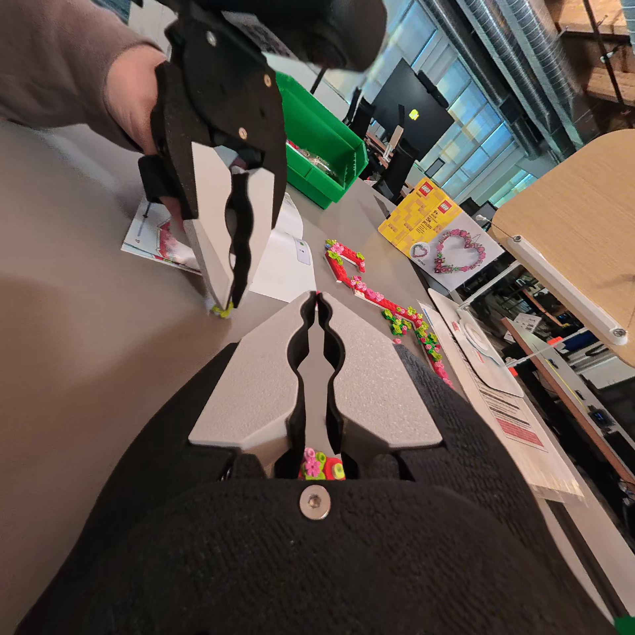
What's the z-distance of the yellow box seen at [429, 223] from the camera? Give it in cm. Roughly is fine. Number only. 57
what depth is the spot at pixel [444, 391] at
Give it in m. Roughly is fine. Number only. 0.08
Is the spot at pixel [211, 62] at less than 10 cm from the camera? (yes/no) No.
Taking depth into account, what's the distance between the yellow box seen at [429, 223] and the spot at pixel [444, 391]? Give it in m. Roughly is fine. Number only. 0.58
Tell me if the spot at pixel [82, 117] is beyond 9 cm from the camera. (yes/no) Yes.
